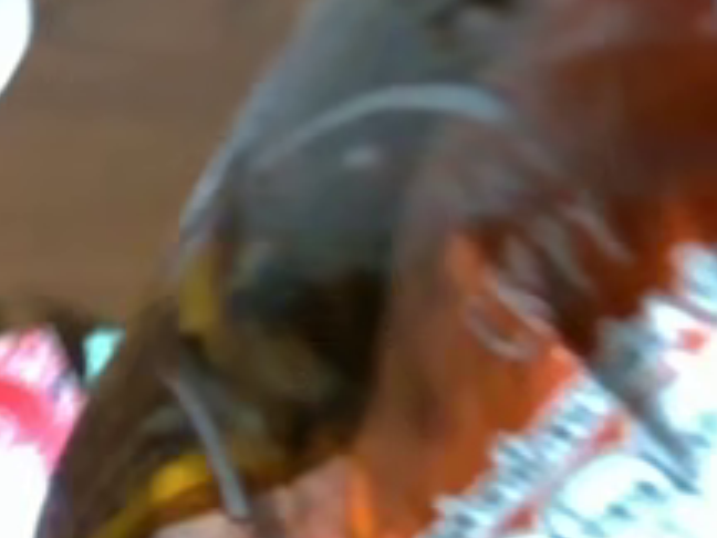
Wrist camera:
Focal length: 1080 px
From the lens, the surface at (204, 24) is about 63cm away.
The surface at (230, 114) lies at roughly 62cm from the camera.
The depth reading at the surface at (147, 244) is 54cm.
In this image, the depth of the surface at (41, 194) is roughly 51cm.
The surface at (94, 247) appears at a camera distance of 52cm.
